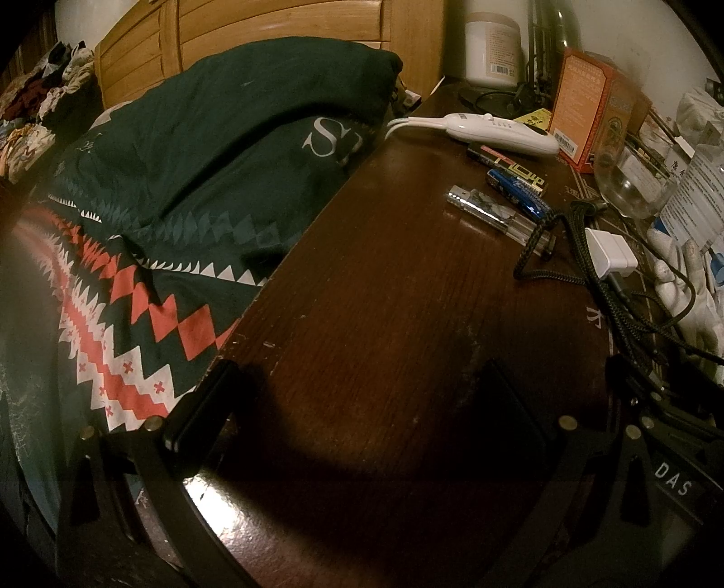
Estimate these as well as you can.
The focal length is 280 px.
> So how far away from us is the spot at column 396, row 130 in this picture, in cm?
Around 20.5cm.
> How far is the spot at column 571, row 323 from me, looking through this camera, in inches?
Around 4.3in.
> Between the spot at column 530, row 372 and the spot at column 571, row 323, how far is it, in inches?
Around 1.6in.
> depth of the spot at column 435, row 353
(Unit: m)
Around 0.104m.
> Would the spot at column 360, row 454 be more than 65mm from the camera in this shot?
Yes.
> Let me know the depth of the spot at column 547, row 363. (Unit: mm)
Around 99mm.
